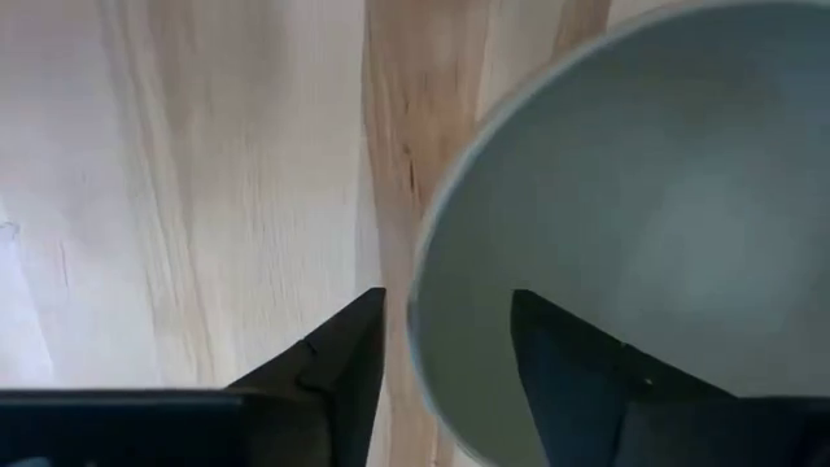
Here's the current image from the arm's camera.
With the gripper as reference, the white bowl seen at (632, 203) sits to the right.
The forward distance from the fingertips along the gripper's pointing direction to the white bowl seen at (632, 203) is 6 cm.
